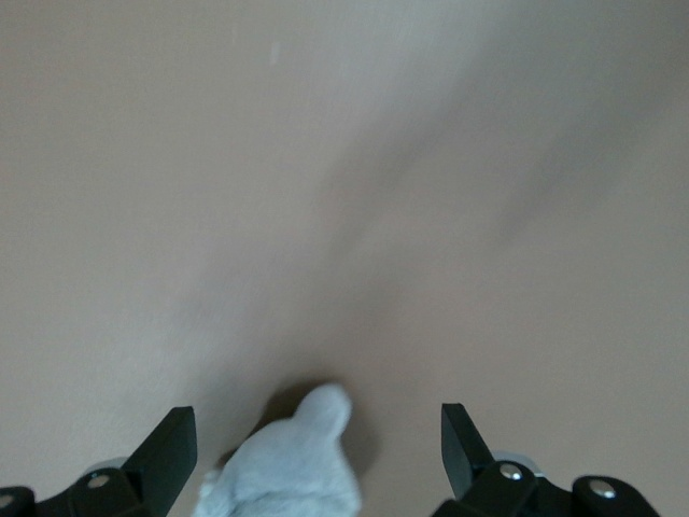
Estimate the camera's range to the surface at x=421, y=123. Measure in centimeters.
24.3 centimeters.
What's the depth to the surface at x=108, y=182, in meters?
0.250 meters.
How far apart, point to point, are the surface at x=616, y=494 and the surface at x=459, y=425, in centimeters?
4.5 centimeters.
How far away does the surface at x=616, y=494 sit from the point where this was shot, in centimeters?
9.2 centimeters.
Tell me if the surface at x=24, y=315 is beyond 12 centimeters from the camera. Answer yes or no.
Yes.
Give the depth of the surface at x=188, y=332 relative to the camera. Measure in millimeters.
269 millimeters.
